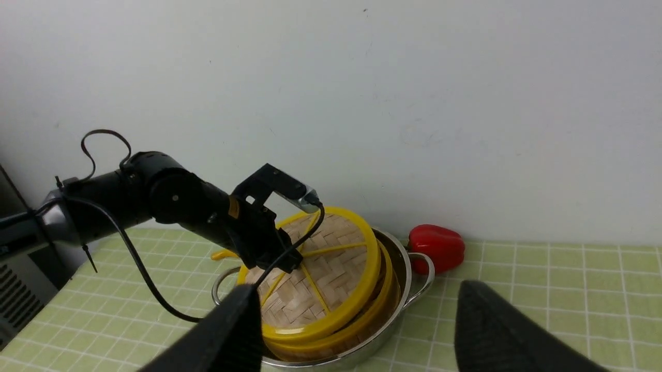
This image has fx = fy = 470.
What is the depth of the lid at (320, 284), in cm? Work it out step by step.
Actual span ≈ 21.0 cm
Endpoints: (273, 340), (370, 227)
Span in the image = sqrt((370 - 273)^2 + (340 - 227)^2) = 149 px
Distance = focal length * actual span / span in the image = 470 * 21.0 / 149 = 66.2 cm
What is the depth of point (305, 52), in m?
0.654
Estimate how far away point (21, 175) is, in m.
1.104
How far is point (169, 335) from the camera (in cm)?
79.1
